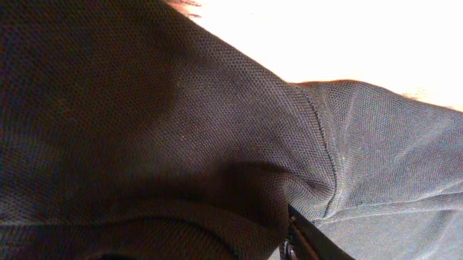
The lateral move that lines the hand up with the dark fabric near [166, 145] is 2.2 cm to the left.
